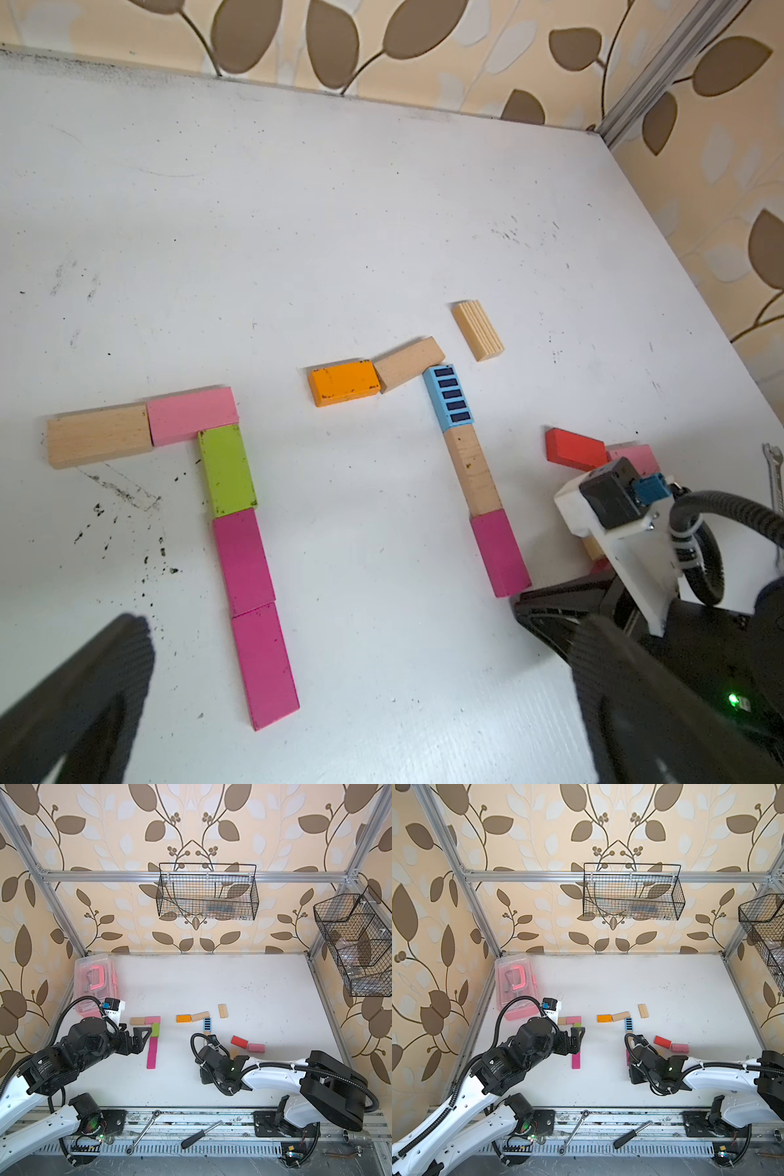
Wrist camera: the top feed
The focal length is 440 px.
Q1. Is the orange block at (343, 383) beyond where the jaws end up after a 42 cm advance along their pointing direction?
1: Yes
2: No
A1. 2

Q2. Relative to my fingertips, how far to the side is the orange block at (343, 383)?
A2. left 1.9 cm

